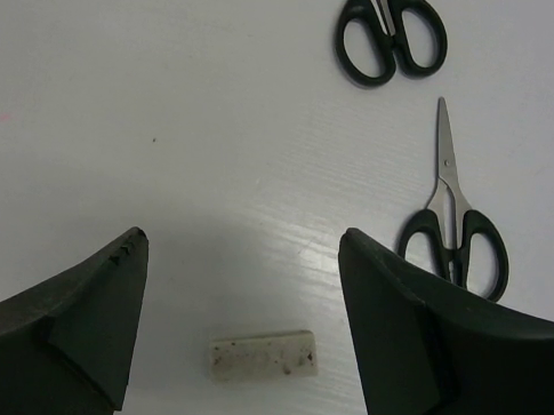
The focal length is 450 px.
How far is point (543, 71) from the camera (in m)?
0.26
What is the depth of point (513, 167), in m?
0.25
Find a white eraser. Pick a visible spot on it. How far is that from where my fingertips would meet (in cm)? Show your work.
Where the fingertips would meet: at (242, 240), depth ≈ 14.9 cm
White eraser: at (263, 354), depth ≈ 22.2 cm
Forward = object depth - fingertip depth = 22.2 - 14.9 = 7.3 cm
Right of the fingertips ≈ 0.9 cm
Down from the fingertips ≈ 6.8 cm
Straight-line distance = √(forward² + right² + down²) = √(7.3² + 0.9² + 6.8²) = 10.0 cm
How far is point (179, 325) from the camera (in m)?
0.23
